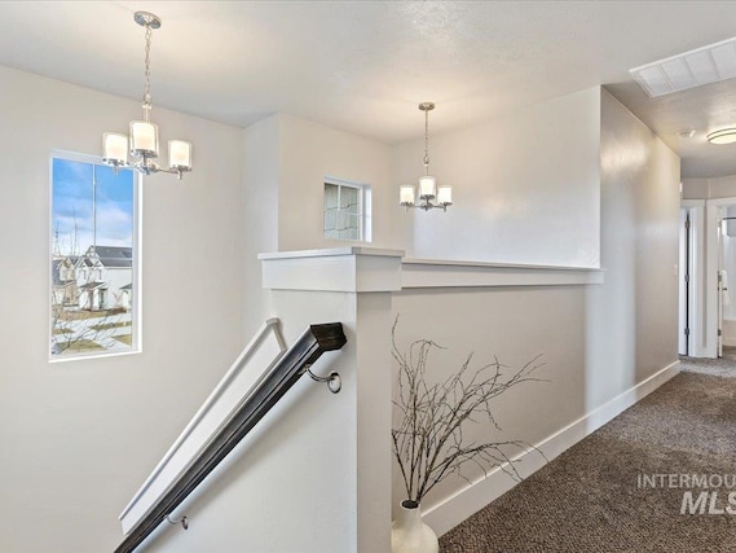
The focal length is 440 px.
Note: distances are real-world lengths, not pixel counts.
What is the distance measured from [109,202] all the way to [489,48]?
313 centimetres

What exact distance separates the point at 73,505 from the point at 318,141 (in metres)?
3.58

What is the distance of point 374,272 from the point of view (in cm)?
103

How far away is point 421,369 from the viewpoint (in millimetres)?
1749

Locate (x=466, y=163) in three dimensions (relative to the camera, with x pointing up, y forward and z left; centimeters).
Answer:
(109, 421, -96)

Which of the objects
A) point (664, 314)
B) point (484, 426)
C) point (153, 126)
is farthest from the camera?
point (664, 314)

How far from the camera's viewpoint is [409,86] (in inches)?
132

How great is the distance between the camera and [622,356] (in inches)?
139

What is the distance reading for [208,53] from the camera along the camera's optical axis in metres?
2.89

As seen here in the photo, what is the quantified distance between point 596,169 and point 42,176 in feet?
13.4

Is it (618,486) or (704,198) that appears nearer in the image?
(618,486)

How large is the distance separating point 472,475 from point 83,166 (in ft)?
11.8

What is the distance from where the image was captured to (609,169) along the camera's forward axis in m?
3.38

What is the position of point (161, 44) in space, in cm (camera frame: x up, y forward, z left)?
(145, 278, 129)

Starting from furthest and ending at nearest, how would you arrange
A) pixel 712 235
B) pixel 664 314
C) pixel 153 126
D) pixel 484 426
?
1. pixel 712 235
2. pixel 664 314
3. pixel 153 126
4. pixel 484 426

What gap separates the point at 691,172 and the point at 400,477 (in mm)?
6162

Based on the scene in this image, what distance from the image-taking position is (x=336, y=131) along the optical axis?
4.43 meters

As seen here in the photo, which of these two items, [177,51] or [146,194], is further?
[146,194]

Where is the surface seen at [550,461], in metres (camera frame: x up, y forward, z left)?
(-1.08, 2.51, -1.06)

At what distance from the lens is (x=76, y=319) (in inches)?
136

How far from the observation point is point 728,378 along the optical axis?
451cm

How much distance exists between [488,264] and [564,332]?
3.54 feet

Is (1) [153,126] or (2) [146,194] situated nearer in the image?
(1) [153,126]
